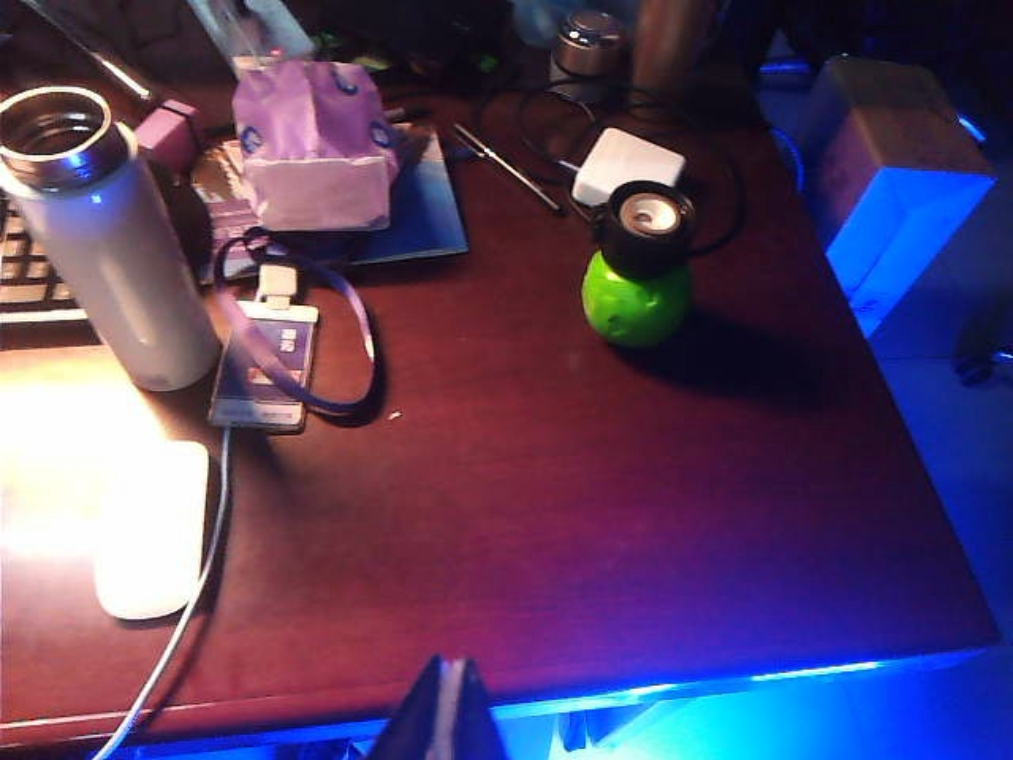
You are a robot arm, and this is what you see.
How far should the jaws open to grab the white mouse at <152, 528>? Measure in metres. 0.067 metres
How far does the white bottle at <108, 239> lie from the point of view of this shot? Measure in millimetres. 381 millimetres
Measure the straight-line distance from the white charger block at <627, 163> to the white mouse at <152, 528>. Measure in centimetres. 46.5 centimetres
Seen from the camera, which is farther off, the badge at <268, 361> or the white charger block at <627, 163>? the white charger block
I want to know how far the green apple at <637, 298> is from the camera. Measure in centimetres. 50.2 centimetres
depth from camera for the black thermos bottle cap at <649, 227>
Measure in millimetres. 478 millimetres
